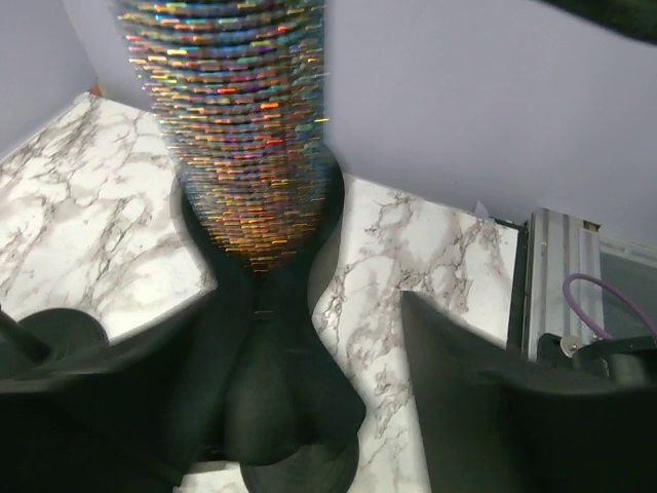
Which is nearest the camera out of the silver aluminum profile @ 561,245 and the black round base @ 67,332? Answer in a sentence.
In this photo, of the silver aluminum profile @ 561,245 and the black round base @ 67,332, the one closer to the camera is the black round base.

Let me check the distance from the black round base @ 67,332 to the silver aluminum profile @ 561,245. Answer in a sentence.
From the black round base @ 67,332 to the silver aluminum profile @ 561,245 it is 61.4 centimeters.

